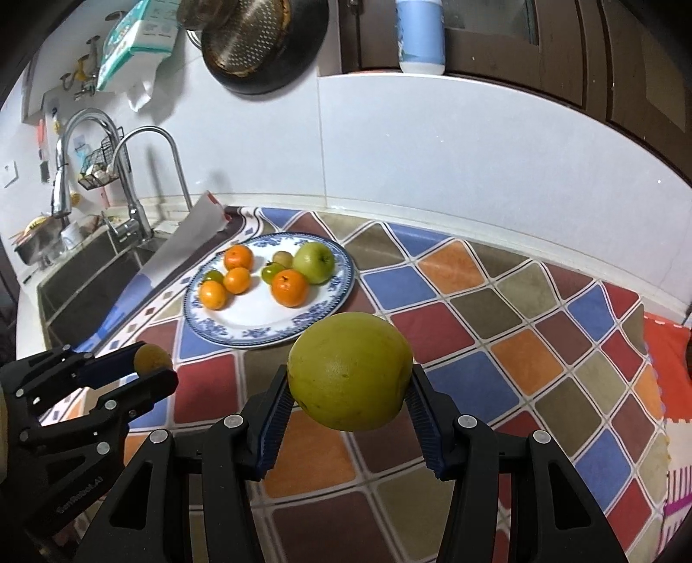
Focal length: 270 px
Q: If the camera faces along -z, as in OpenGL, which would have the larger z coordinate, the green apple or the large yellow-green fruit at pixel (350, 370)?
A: the large yellow-green fruit
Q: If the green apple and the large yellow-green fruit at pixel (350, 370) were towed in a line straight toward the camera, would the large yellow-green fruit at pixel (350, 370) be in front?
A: yes
